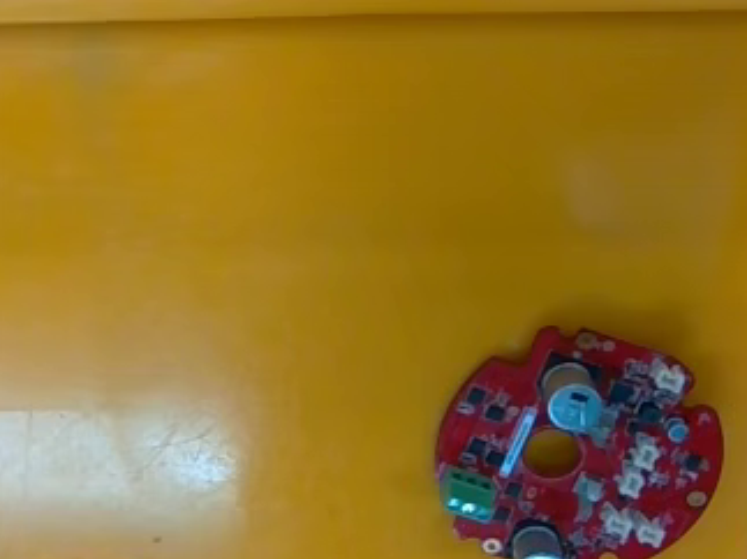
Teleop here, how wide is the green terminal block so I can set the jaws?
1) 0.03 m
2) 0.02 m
2
